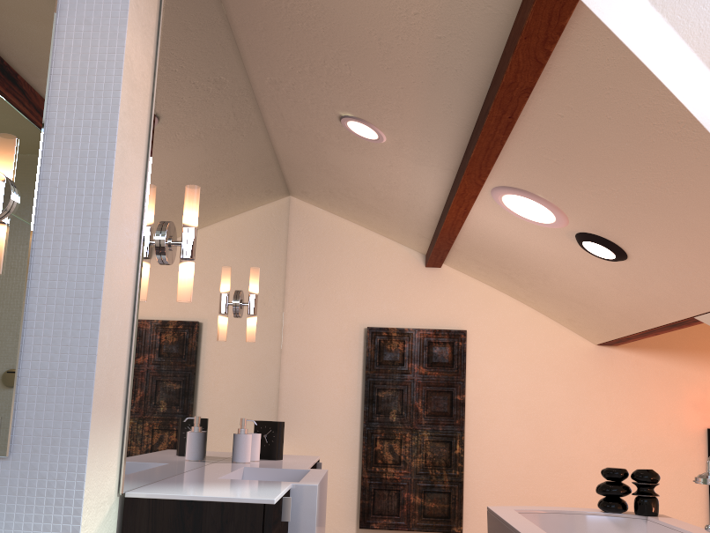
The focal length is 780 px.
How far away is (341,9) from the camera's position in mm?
2564

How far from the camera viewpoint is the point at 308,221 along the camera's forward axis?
17.4 feet

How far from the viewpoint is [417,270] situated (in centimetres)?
523

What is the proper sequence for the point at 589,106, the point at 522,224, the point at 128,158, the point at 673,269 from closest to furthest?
1. the point at 128,158
2. the point at 589,106
3. the point at 673,269
4. the point at 522,224

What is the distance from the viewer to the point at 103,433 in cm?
172

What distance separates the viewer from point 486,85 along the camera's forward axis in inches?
102

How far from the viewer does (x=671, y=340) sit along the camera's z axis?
5.10m

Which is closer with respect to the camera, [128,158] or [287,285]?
[128,158]

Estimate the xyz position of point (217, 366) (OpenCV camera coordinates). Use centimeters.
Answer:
(-53, 38, 294)

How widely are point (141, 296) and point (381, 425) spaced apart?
324 centimetres

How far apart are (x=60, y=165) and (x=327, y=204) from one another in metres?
3.43

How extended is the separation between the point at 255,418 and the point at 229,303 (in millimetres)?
1048

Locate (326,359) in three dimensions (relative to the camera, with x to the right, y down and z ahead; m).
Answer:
(-0.19, 0.61, 5.11)

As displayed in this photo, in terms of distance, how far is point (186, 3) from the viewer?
2356mm

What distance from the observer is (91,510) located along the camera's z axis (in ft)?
5.43

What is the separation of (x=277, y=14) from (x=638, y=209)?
4.84 feet

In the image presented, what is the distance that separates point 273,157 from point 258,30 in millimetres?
1447

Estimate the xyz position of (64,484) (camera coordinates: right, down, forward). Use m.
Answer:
(-0.62, 0.46, 1.61)

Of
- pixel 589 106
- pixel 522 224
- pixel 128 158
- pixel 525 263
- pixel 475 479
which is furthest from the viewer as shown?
pixel 475 479

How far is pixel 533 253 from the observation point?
4.04m

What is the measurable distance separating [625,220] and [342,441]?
2.60m

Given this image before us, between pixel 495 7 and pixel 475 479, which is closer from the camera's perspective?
pixel 495 7

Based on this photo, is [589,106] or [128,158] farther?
[589,106]
